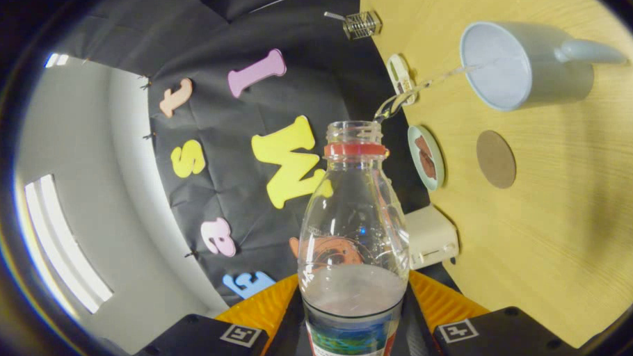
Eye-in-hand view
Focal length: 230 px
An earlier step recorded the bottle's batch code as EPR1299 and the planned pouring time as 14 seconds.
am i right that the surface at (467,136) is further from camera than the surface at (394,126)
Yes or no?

No

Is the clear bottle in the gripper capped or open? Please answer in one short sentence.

The clear bottle is open.

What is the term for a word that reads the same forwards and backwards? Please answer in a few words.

A palindrome.

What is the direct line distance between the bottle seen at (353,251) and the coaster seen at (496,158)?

29.4 cm

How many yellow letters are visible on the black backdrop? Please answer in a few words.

Two yellow letters.

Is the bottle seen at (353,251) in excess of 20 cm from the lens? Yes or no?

No

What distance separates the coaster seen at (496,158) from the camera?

25.1 cm

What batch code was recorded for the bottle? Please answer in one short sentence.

The recorded batch code was EPR1299.

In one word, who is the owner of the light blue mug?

The photo does not show who owns the mug, so I cannot tell.

